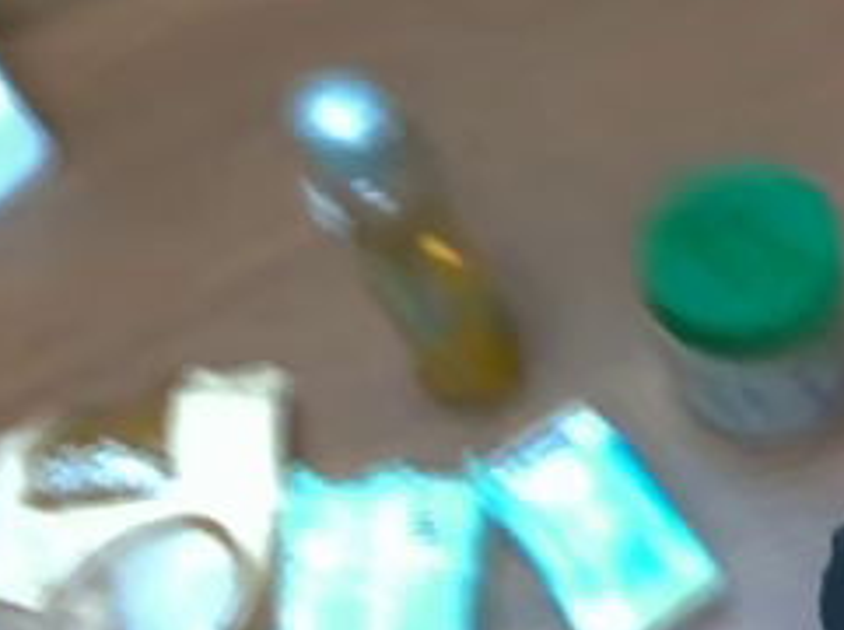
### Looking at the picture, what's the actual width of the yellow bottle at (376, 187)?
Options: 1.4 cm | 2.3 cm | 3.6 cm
3.6 cm

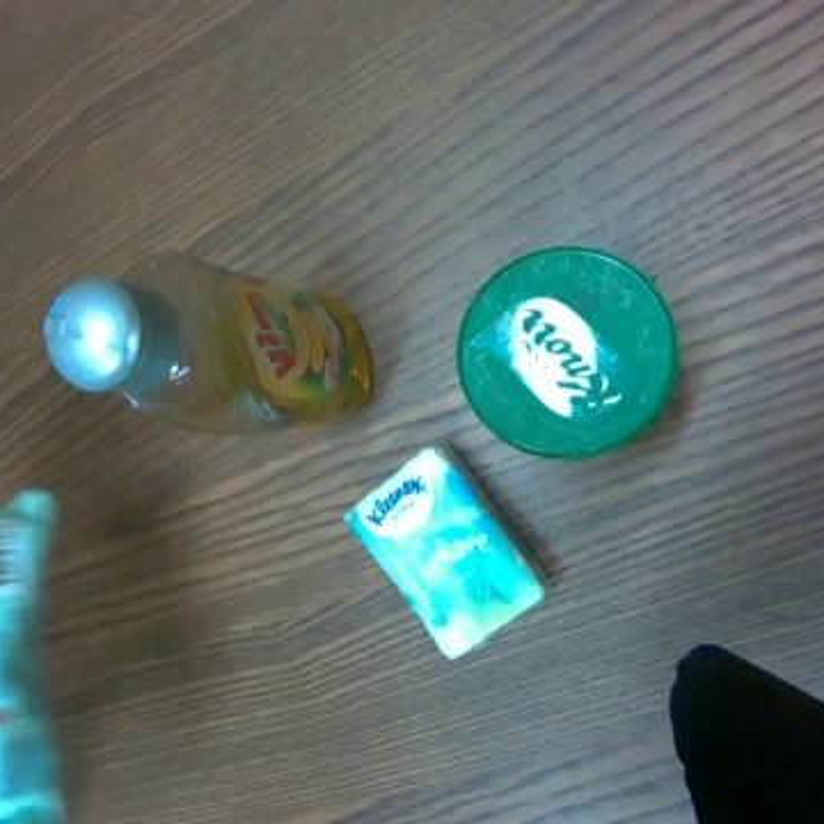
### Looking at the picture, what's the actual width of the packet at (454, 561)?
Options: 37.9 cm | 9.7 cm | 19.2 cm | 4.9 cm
4.9 cm

